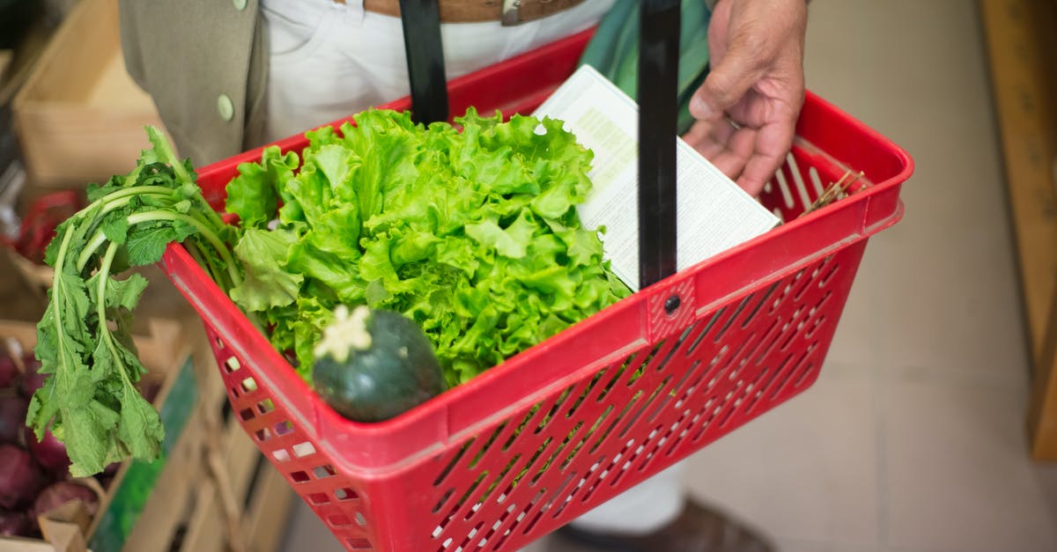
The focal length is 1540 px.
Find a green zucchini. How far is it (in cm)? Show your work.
Position in the image: (374, 364)
Opposite edges: (315, 353), (443, 378)
Size in pixels = √((443 − 315)² + (378 − 353)²) = 130 px
True size ≈ 8.0 cm
Distance = focal length × true size ÷ size in pixels = 1540 × 8.0 ÷ 130 = 94.8 cm
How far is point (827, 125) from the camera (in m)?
1.195
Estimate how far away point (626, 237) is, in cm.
113.3
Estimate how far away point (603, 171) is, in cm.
116.3
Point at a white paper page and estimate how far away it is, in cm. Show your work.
Position in the image: (618, 180)
Opposite edges: (553, 95), (728, 247)
Size in pixels = √((728 − 553)² + (247 − 95)²) = 232 px
True size ≈ 17.3 cm
Distance = focal length × true size ÷ size in pixels = 1540 × 17.3 ÷ 232 = 114.8 cm
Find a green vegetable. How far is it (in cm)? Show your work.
Position in the image: (424, 236)
Opposite edges: (243, 226), (598, 239)
Size in pixels = √((598 − 243)² + (239 − 226)²) = 355 px
True size ≈ 24.8 cm
Distance = focal length × true size ÷ size in pixels = 1540 × 24.8 ÷ 355 = 107.6 cm
